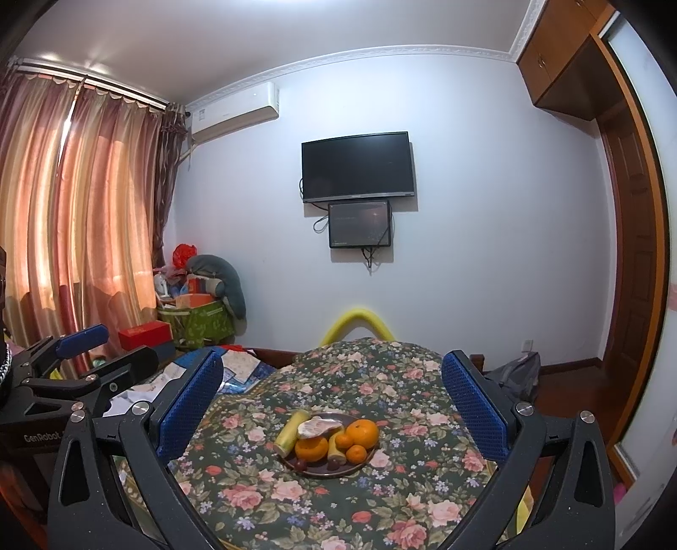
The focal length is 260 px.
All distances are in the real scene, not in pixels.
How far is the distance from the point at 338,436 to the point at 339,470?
0.067m

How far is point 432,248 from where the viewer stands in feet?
5.114

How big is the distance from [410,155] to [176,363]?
68.60 inches

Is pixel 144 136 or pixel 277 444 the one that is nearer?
pixel 277 444

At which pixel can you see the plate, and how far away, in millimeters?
(326, 472), 371 millimeters

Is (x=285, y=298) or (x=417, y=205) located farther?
(x=285, y=298)

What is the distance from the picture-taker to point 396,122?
4.910 feet

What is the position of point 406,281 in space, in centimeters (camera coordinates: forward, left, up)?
(163.1, -48.2, -0.8)

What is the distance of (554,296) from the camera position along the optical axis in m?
1.346

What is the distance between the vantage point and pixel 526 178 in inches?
51.12

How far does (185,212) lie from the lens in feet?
6.698

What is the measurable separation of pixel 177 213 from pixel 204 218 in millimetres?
365

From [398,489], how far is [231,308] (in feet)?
5.767

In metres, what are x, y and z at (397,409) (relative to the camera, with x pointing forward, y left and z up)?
(0.588, -0.168, -0.323)

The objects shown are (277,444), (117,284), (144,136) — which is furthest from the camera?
(144,136)

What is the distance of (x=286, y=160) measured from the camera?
5.700 feet

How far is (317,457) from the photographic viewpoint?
0.393 meters

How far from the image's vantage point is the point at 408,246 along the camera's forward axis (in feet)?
5.241
